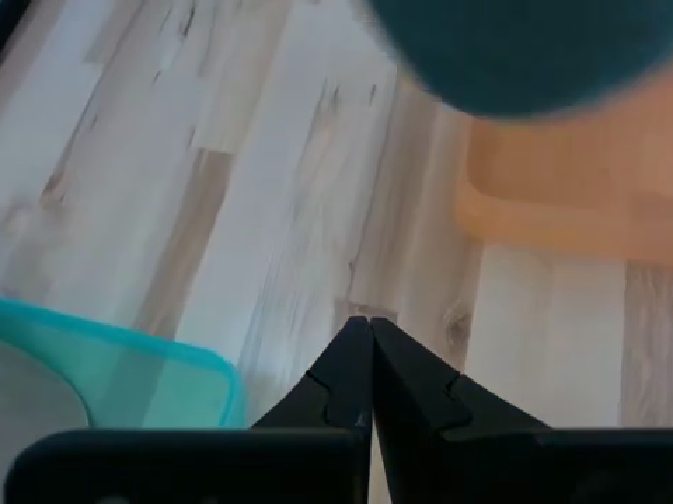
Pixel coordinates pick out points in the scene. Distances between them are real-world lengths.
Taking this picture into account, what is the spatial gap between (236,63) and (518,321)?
27.8 centimetres

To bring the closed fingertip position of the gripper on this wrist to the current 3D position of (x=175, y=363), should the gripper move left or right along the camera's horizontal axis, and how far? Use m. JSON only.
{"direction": "left", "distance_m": 0.107}

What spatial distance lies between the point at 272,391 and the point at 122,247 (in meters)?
0.142

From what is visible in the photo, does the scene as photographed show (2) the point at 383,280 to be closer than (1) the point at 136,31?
Yes

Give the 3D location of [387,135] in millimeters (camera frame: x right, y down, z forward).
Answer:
(36, -83, 324)

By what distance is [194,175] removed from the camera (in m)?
0.321

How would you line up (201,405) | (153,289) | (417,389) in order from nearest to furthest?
(417,389) < (201,405) < (153,289)

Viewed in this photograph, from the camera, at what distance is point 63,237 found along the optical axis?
0.309 metres

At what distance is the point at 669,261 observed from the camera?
28.3 centimetres

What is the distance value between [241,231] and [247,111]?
3.81 inches

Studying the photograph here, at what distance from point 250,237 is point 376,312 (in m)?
0.097

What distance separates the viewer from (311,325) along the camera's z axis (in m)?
0.281

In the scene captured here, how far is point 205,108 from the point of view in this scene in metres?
0.340

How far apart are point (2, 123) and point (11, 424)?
244 mm

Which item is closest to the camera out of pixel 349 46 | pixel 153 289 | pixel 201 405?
pixel 201 405

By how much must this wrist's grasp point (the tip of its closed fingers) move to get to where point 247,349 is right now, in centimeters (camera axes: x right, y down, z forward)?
(-6.4, 4.0, 16.8)

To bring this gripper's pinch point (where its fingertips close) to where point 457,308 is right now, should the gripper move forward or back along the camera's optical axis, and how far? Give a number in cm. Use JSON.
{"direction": "forward", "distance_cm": 17.0}

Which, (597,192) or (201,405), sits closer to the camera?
(201,405)

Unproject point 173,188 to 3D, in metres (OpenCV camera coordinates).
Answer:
(-0.115, -0.045, 0.319)

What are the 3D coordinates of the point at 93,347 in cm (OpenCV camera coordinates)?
(-15.2, 6.0, 28.0)

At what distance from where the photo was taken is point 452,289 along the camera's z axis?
0.932 ft

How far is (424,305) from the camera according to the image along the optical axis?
0.281 meters

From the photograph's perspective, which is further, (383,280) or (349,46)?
(349,46)

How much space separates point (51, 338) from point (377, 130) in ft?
0.839

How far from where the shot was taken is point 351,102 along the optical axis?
0.335m

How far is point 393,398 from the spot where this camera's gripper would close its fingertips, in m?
0.030

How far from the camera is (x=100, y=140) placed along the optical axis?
1.099 feet
